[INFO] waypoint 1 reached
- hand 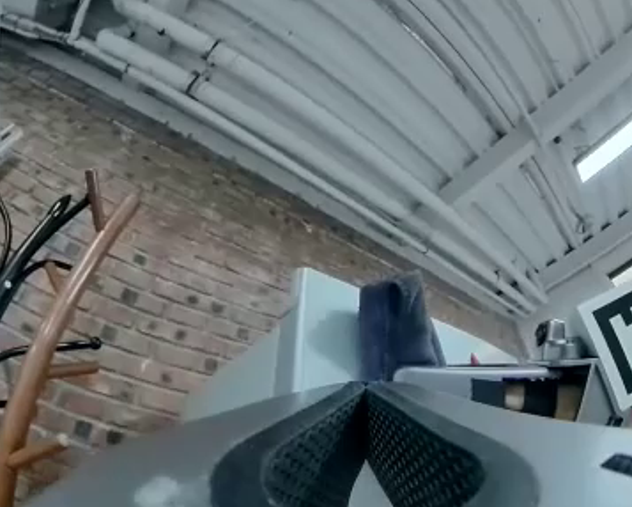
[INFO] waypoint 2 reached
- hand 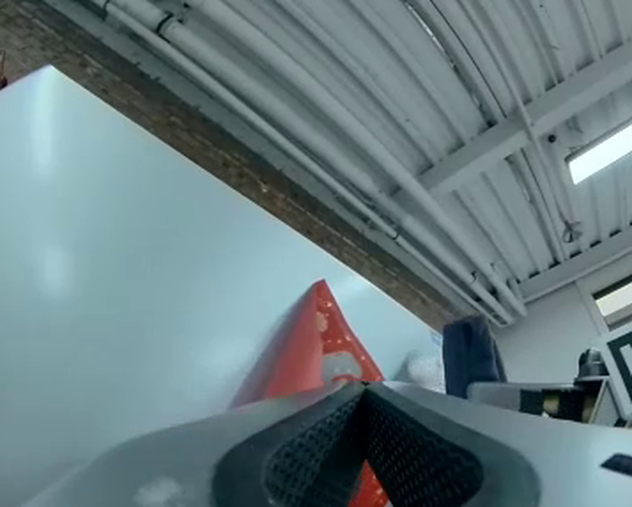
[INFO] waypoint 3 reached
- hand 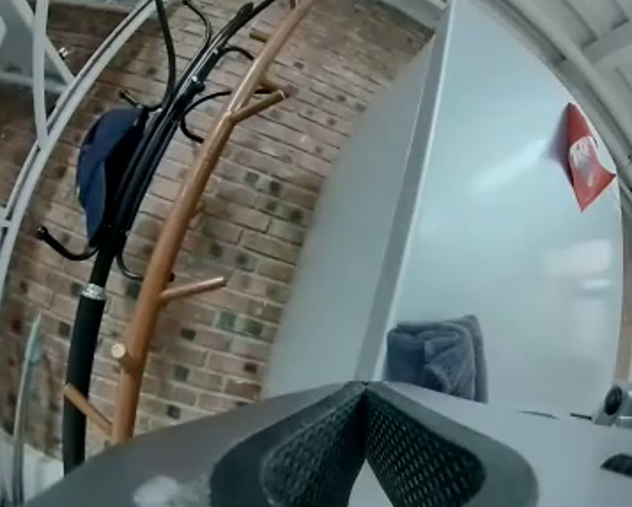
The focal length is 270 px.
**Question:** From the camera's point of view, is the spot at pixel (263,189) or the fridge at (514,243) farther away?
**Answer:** the spot at pixel (263,189)

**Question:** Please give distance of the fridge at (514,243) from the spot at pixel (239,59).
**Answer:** 100.0cm

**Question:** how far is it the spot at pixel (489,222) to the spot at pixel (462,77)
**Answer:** 15.6cm

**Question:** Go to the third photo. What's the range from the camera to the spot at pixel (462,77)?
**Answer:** 22.0cm

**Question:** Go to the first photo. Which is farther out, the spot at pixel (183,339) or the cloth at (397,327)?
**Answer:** the spot at pixel (183,339)

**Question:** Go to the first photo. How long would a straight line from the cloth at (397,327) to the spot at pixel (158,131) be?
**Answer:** 128.3cm

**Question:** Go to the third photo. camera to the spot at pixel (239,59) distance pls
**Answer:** 81.1cm

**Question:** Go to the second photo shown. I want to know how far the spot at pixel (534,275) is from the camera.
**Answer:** 225.9cm

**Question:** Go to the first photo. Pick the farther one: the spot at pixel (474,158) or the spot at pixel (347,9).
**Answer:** the spot at pixel (474,158)

